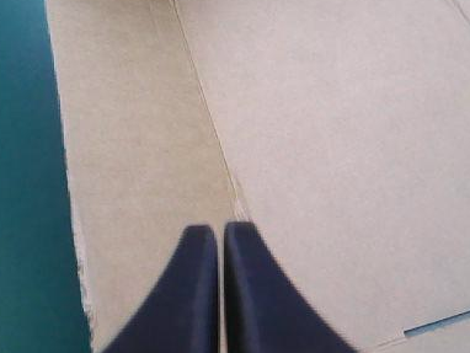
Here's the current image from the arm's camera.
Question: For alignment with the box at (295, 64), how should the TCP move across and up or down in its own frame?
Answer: 53 mm to the right, 38 mm down

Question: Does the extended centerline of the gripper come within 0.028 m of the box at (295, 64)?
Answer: No

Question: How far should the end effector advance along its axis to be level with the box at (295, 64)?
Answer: About 267 mm

